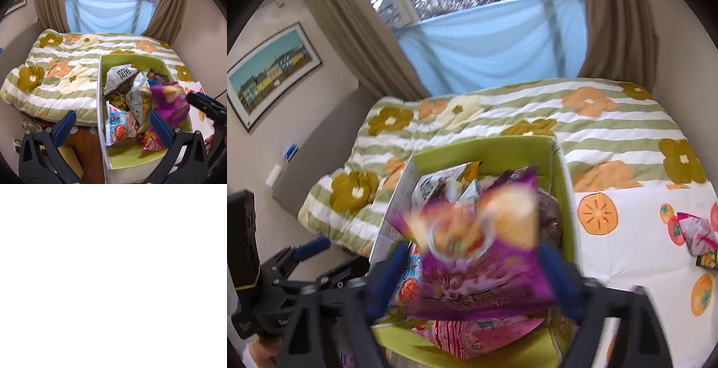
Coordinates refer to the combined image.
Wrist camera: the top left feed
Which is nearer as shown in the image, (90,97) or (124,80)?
(124,80)

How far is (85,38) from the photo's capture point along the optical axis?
0.951m

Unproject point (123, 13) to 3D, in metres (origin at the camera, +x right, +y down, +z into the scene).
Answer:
(0.170, -1.118, 0.960)

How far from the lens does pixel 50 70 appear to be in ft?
2.156

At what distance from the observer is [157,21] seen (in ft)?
3.094

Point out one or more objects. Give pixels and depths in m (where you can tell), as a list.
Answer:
- floral striped quilt (56, 73): 0.663 m
- blue shrimp packet (120, 126): 0.219 m
- green-lined cardboard box (127, 160)
- silver bag (122, 79): 0.258 m

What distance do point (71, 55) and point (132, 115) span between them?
0.873 m

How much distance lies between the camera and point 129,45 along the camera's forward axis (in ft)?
3.279

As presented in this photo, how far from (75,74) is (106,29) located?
0.977 m

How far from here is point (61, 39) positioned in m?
0.884

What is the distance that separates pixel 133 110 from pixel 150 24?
56.73 inches

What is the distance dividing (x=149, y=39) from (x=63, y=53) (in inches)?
49.47

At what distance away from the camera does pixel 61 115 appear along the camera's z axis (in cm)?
49.9

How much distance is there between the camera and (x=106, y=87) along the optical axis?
10.94 inches

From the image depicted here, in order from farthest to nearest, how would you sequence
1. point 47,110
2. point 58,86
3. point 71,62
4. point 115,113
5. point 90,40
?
point 90,40
point 71,62
point 58,86
point 47,110
point 115,113

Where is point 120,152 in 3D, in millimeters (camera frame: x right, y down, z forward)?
(25, 211, 224)

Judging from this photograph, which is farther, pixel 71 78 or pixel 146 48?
pixel 146 48

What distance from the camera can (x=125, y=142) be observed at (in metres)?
0.261
